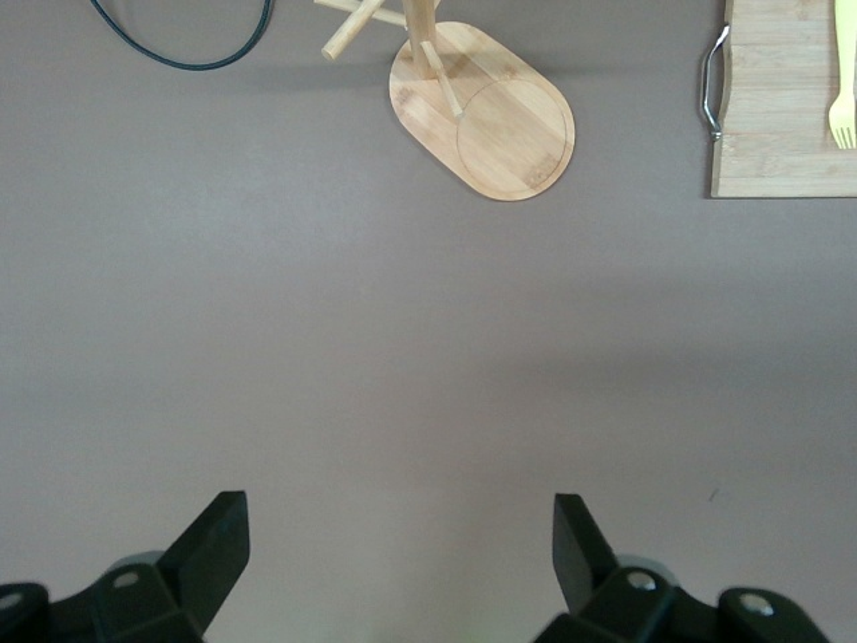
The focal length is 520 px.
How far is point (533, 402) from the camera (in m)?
0.623
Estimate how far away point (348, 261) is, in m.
0.601
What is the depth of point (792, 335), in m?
0.603
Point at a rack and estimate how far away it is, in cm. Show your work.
Position in the image: (489, 113)
Edge pixels: (403, 126), (486, 34)
Apparent size = sqrt((486 - 403)**2 + (126 - 34)**2) = 124 px
True size ~ 13.0 cm
Depth = focal length * true size / apparent size = 520 * 13.0 / 124 = 54.5 cm
